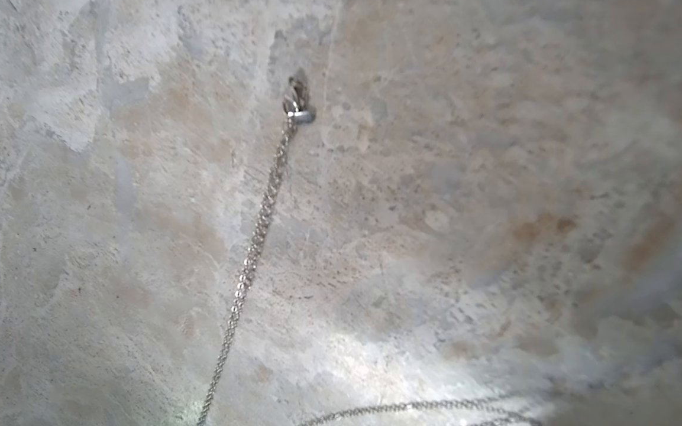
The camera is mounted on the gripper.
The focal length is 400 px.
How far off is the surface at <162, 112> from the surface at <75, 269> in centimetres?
8.7 centimeters
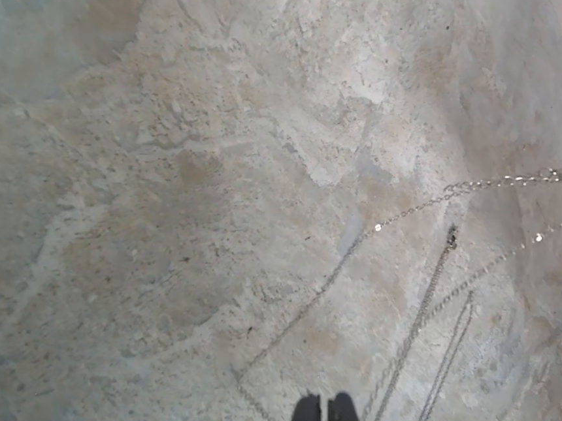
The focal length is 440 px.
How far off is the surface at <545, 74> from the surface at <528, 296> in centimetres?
15.9 centimeters
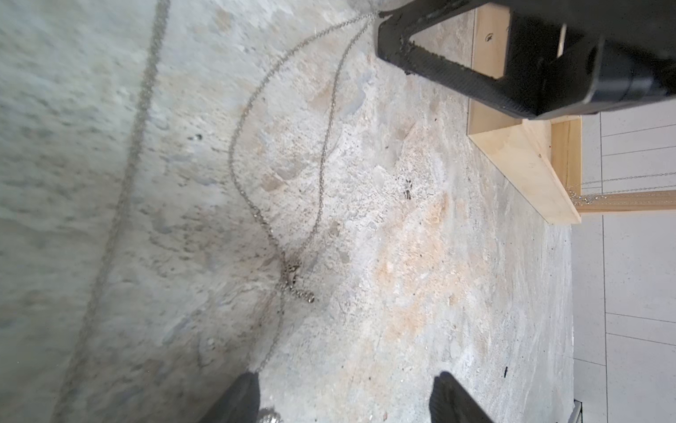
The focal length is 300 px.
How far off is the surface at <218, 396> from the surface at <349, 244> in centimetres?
7.0 centimeters
